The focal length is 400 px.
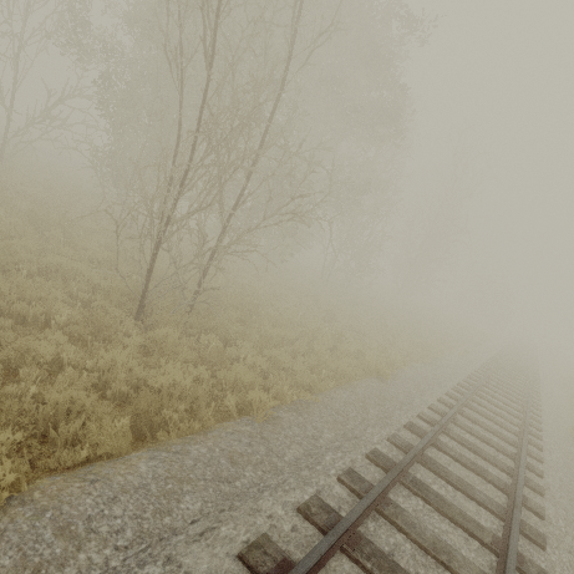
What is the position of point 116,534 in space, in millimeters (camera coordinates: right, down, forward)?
(-1419, 2067, 3181)

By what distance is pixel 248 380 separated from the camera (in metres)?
6.81

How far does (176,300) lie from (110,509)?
7281 mm

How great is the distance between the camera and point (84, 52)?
15722 mm

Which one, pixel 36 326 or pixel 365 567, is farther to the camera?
pixel 36 326

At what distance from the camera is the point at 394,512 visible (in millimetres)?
4692

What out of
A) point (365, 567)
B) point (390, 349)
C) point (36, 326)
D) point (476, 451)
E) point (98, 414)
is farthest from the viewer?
point (390, 349)

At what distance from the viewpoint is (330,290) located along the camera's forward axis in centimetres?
2127

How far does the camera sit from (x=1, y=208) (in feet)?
37.0

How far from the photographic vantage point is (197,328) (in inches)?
358

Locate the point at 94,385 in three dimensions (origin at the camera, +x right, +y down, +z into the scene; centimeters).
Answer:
(-287, 148, 580)

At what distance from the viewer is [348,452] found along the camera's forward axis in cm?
574

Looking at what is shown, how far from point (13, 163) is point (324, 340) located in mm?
16650

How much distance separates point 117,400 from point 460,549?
16.3ft

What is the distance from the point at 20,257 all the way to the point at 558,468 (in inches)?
509

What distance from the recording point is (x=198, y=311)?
10.4 m

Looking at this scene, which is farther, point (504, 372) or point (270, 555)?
point (504, 372)

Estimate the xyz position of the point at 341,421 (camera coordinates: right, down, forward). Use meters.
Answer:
(0.97, 2.41, 6.96)

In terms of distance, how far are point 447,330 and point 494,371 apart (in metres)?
9.90

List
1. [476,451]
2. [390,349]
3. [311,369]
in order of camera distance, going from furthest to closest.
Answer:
[390,349], [311,369], [476,451]

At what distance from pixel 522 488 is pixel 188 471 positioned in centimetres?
557

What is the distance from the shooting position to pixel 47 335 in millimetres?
6320

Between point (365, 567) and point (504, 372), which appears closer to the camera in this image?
point (365, 567)
